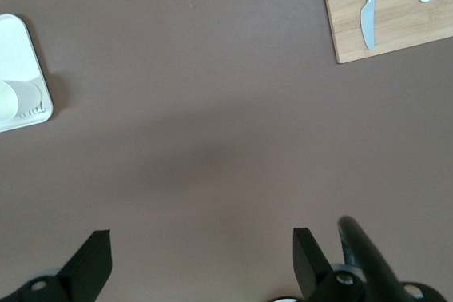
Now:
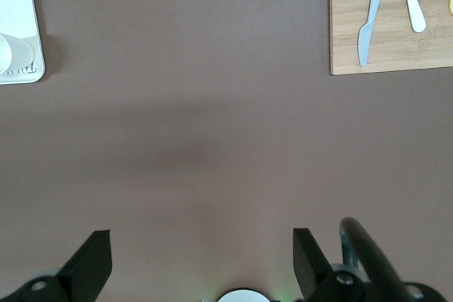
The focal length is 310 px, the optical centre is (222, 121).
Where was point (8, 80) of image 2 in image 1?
[20, 123]
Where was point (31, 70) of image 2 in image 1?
[41, 110]
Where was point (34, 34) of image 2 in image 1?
[38, 75]
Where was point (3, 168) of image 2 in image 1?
[31, 207]
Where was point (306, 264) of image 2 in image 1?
on the gripper
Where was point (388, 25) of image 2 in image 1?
[391, 1]
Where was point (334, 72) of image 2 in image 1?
[341, 60]
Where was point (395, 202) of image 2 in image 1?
[432, 187]
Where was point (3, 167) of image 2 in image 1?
[31, 207]
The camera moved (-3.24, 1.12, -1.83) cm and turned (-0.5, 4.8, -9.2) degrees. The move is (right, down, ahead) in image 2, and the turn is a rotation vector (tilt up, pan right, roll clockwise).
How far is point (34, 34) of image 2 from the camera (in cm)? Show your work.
In image 1: (38, 75)
Lens distortion: small
Corrected for the turn = (38, 75) rotated by (0.5, -4.8, 9.2) degrees = (11, 37)
Parallax in x = 11 − 34 = -23 px
Pixels from centre = 11 − 222 = -211 px
Depth = (focal length × move right − pixels from centre × move ahead) ÷ parallax = (310 × (-3.24) − (-211) × (-1.83)) ÷ (-23) = (-1004.4 − 386.13) ÷ (-23) = -1390.53 ÷ (-23) = 60.5 cm
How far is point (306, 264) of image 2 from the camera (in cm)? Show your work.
In image 1: it moves with the camera, so can't triangulate
Depth by eye ≈ 12.2 cm
